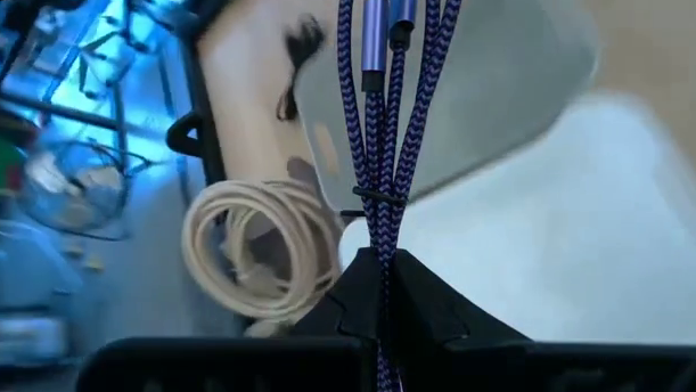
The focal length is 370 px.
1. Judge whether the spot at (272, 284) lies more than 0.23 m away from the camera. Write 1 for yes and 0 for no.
1
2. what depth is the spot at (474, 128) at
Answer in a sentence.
From the viewpoint of this photo, the spot at (474, 128) is 0.304 m away.
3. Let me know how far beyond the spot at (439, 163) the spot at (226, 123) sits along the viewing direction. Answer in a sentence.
The difference in camera distance, the spot at (226, 123) minus the spot at (439, 163), is 0.190 m.
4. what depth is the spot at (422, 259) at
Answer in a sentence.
Seen from the camera, the spot at (422, 259) lies at a depth of 0.313 m.
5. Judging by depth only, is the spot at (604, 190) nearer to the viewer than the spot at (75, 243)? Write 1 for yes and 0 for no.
1
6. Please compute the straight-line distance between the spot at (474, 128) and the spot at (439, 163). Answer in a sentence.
From the spot at (474, 128) to the spot at (439, 163) it is 0.040 m.
